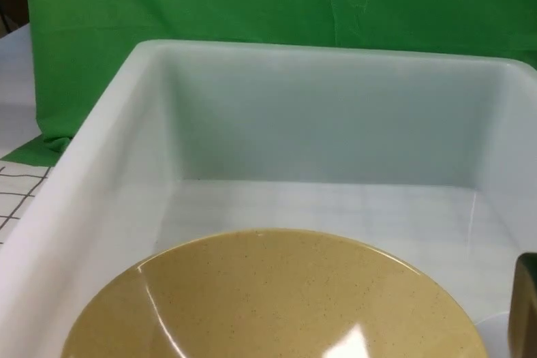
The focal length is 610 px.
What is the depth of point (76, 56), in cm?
67.5
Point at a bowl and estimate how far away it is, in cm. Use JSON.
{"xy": [271, 311], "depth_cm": 40.6}
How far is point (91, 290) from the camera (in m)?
0.373
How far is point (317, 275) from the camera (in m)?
0.423
